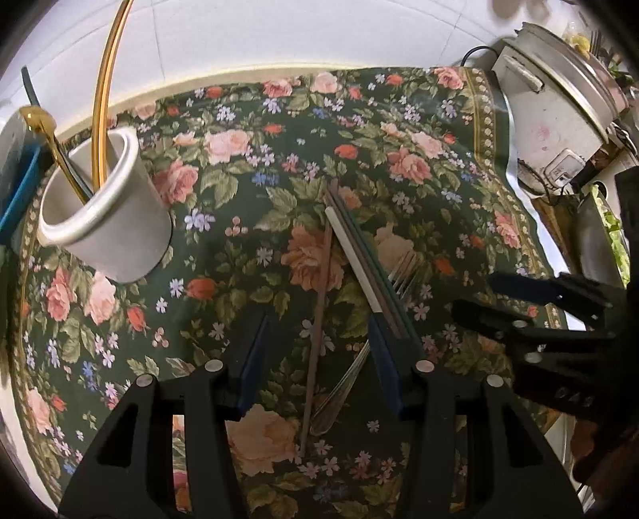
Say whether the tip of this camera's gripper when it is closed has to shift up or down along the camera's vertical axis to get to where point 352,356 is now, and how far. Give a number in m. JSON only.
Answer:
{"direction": "down", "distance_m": 0.037}

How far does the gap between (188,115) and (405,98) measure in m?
0.304

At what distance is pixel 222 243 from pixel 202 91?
0.236m

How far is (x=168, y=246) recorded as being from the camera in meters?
0.177

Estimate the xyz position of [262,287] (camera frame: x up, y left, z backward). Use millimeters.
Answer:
(-22, 43, -177)

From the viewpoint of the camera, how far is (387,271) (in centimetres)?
19.7

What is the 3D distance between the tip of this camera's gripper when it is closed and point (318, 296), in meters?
0.051

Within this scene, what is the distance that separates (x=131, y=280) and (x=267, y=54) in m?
0.320

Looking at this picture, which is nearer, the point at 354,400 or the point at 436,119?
the point at 354,400

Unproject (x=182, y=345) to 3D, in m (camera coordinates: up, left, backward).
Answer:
(-0.064, 0.099, -0.149)

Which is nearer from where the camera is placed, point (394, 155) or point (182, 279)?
point (182, 279)

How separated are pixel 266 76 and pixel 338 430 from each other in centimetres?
40.1

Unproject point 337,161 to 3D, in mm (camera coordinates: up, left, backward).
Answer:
(99, -18, -242)

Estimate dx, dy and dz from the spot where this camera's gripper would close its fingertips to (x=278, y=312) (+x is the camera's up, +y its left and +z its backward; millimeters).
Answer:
(-5, 30, -41)

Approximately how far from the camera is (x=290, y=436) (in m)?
0.135

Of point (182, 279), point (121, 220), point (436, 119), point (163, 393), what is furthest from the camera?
point (436, 119)

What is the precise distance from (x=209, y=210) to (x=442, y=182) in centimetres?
25.4

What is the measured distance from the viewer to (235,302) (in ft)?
0.555

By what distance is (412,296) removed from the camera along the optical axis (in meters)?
0.191

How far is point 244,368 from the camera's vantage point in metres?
0.073

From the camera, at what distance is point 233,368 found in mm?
72

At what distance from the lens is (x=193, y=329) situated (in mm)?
155

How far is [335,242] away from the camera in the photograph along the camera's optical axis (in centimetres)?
20.2

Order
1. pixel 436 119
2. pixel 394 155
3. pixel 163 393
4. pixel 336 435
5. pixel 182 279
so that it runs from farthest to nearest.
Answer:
pixel 436 119, pixel 394 155, pixel 182 279, pixel 336 435, pixel 163 393

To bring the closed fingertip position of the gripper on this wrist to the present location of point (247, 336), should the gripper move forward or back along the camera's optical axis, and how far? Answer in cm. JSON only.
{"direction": "back", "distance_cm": 4.2}

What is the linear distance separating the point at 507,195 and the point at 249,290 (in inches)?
14.57

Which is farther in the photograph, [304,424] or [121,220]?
[304,424]
